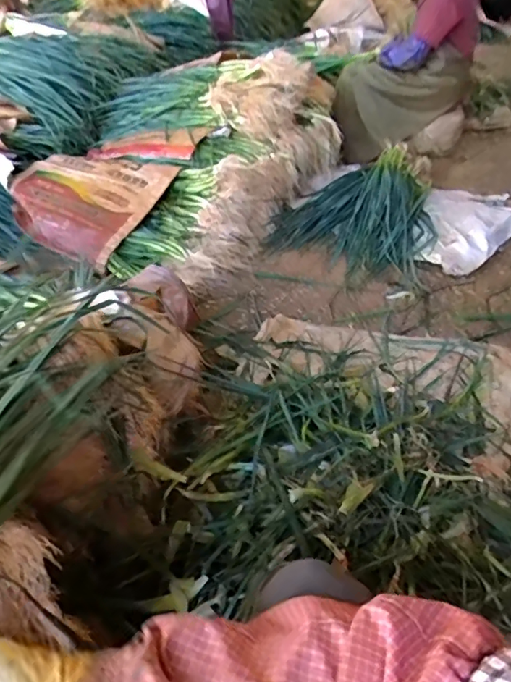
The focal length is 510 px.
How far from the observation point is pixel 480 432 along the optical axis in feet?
3.493

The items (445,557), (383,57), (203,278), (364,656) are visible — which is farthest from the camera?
(383,57)

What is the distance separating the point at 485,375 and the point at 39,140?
5.693ft

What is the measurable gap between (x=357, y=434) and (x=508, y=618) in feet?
1.153

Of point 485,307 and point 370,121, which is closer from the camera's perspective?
point 485,307

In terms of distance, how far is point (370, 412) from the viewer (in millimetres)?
992

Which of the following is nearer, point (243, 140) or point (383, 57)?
point (243, 140)

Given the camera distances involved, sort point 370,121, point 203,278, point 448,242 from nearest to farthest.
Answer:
point 203,278, point 448,242, point 370,121

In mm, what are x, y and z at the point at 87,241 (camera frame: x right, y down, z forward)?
(-515, -306, 1570)

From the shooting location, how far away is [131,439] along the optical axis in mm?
740

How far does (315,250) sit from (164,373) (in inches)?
34.83

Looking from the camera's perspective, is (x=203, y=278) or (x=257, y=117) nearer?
(x=203, y=278)

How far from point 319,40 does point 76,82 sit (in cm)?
116.0

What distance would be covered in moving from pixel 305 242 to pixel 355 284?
233mm

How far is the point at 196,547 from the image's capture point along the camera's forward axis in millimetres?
795

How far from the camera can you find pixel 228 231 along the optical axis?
1637mm

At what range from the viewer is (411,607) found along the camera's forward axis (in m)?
0.317

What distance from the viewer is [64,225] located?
162.5 cm

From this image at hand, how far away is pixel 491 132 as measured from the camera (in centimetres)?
205.9

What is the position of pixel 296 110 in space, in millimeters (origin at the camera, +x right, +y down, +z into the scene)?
(138, -780, 1728)

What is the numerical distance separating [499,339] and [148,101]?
1.459 m

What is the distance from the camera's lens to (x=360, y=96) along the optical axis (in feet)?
6.780

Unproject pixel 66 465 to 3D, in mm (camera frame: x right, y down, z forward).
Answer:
(-235, 154, 634)
